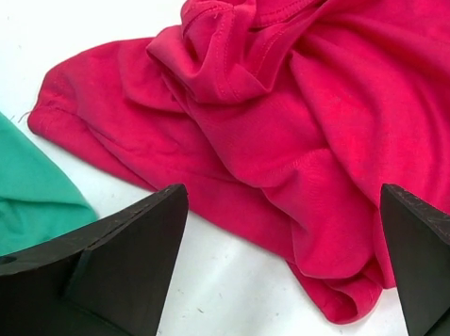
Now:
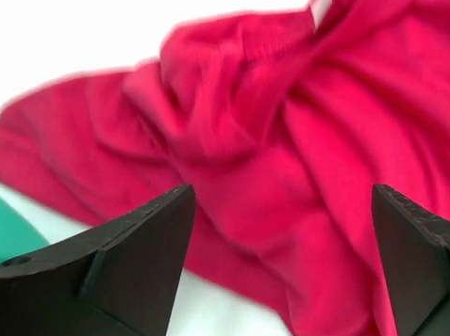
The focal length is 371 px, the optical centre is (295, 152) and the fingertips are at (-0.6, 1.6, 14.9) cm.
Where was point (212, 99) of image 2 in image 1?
[224, 49]
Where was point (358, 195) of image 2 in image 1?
[360, 135]
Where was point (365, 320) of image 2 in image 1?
[367, 257]
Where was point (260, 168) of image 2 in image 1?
[268, 111]
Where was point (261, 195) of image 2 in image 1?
[268, 135]
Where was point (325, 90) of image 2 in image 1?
[331, 45]
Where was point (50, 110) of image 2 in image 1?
[87, 72]
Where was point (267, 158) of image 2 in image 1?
[274, 102]
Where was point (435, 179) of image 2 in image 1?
[438, 124]
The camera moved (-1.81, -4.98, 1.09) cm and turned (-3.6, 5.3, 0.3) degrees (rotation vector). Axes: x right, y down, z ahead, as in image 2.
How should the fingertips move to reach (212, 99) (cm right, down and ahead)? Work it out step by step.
Same point in image 1: (224, 49)
Lens distortion: small
Without the rotation = (224, 49) rotated by (3.6, -5.3, -0.3) degrees = (185, 21)
Shift in y = 21 − 99 = -78 px
Pixels from centre = 21 − 152 = -131 px
Depth = (focal length × move down − pixels from centre × move ahead) / shift = (371 × (-4.98) − (-131) × 1.09) / (-78) = (-1847.58 − (-142.79)) / (-78) = -1704.79 / (-78) = 21.9 cm
Right of the camera = (x − centre x) × depth / focal length = (212 − 295) × 21.9 / 371 = -4.9 cm
Down from the camera = (y − centre y) × depth / focal length = (99 − 152) × 21.9 / 371 = -3.1 cm
Offset = (right, down, depth) − fingertips = (-4.9, -3.1, 21.9) − (-0.6, 1.6, 14.9) = (-4.3, -4.7, 7.0) cm
Between the fingers? no
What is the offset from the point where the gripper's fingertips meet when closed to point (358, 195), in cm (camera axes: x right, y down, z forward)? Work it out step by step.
Same point in image 1: (360, 135)
Lens distortion: small
Without the rotation = (360, 135) rotated by (3.6, -5.3, -0.3) degrees = (325, 112)
Shift in y = 112 − 195 = -83 px
Pixels from centre = 112 − 152 = -40 px
Depth = (focal length × move down − pixels from centre × move ahead) / shift = (371 × (-4.98) − (-40) × 1.09) / (-83) = (-1847.58 − (-43.6)) / (-83) = -1803.98 / (-83) = 21.7 cm
Right of the camera = (x − centre x) × depth / focal length = (358 − 295) × 21.7 / 371 = 3.7 cm
Down from the camera = (y − centre y) × depth / focal length = (195 − 152) × 21.7 / 371 = 2.5 cm
Offset = (right, down, depth) − fingertips = (3.7, 2.5, 21.7) − (-0.6, 1.6, 14.9) = (4.3, 0.9, 6.8) cm
Between the fingers? no
